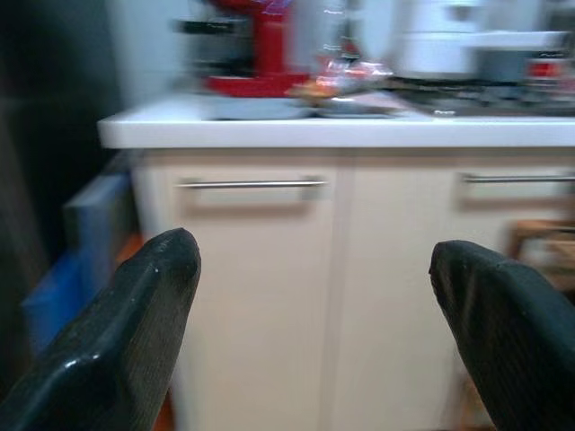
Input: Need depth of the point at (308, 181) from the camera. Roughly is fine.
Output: About 55 cm
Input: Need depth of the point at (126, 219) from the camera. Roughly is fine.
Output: About 54 cm
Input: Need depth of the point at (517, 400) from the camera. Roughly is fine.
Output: About 7 cm
